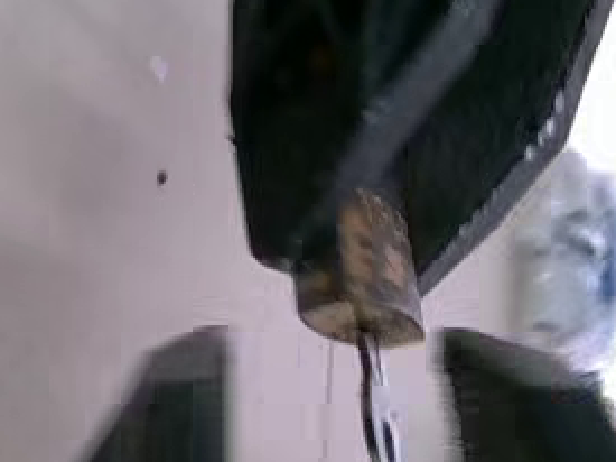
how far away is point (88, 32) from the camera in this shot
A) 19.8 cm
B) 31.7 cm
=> A)
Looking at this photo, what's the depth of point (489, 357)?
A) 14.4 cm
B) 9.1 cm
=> B)
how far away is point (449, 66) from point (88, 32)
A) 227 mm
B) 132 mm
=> B)
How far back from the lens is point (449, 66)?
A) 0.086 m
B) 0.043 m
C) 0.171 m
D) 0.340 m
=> A)
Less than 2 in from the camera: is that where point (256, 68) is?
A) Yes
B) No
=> B)
